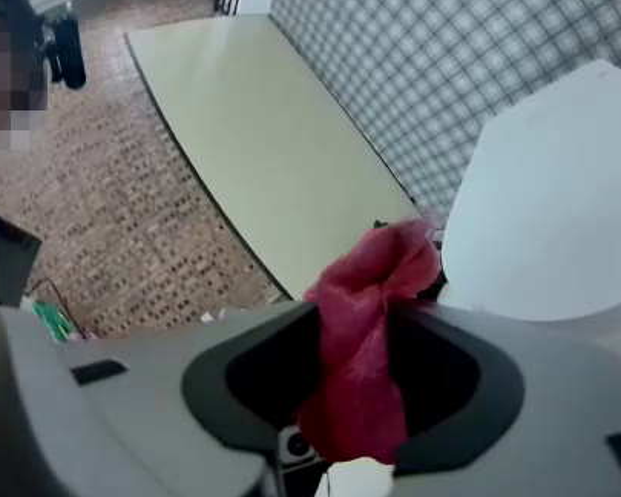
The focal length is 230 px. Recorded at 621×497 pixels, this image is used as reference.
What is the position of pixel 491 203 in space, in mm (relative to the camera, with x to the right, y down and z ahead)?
(277, -57, 284)

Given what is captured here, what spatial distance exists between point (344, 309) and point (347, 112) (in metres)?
1.294

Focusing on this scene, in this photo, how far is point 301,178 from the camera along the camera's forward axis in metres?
0.996

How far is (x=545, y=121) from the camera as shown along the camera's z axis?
26.7 cm

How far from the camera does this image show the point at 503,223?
0.240m

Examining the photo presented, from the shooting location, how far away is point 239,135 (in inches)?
35.95

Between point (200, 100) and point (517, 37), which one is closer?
point (517, 37)

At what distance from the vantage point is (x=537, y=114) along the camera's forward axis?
302mm

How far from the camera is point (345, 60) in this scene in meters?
0.861

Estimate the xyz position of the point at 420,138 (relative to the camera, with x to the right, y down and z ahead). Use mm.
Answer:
(491, -479, 869)

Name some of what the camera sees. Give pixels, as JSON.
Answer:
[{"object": "toilet lid", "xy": [575, 200]}, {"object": "cloth", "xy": [356, 359]}]

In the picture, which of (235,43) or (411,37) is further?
(235,43)

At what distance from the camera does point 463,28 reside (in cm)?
40.0

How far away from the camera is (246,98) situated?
0.936m

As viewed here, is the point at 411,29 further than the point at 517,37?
Yes

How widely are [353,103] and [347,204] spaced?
21.92 inches

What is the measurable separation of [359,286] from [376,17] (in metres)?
1.038

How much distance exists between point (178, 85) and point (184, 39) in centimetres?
33.1
